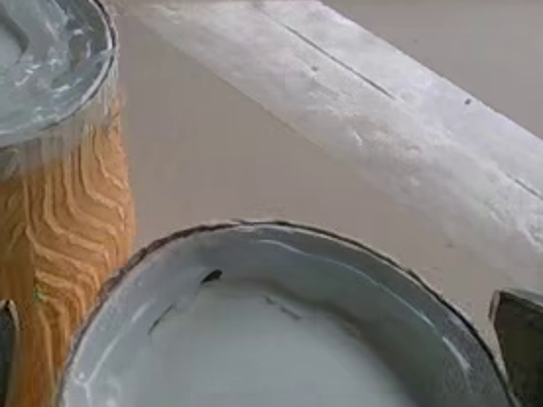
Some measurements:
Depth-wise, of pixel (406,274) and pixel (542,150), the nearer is pixel (406,274).
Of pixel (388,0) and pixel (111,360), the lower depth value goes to pixel (111,360).
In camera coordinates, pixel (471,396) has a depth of 8.7 centimeters.
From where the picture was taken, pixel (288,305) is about 9.4 centimeters away.
